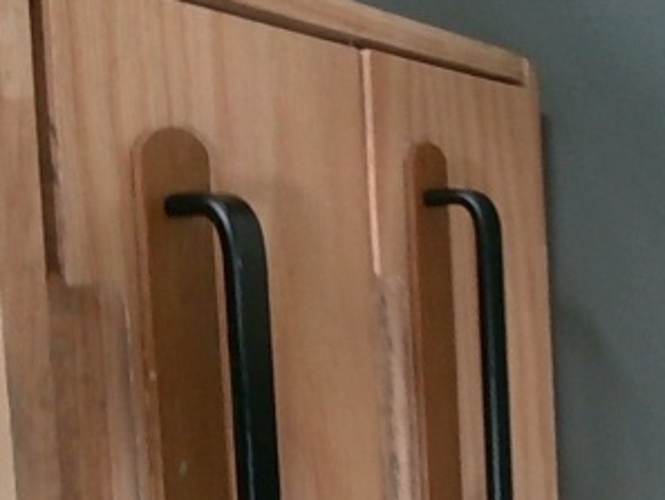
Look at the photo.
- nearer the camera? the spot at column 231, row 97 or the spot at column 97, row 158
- The spot at column 97, row 158
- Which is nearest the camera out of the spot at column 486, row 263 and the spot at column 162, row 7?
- The spot at column 162, row 7
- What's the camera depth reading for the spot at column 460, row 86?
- 420 mm
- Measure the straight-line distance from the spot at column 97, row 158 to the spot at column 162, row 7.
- 56 mm
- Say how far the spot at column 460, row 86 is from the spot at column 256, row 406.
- 224 mm
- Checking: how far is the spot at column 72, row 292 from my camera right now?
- 245 mm
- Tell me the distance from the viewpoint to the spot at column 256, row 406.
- 254 mm
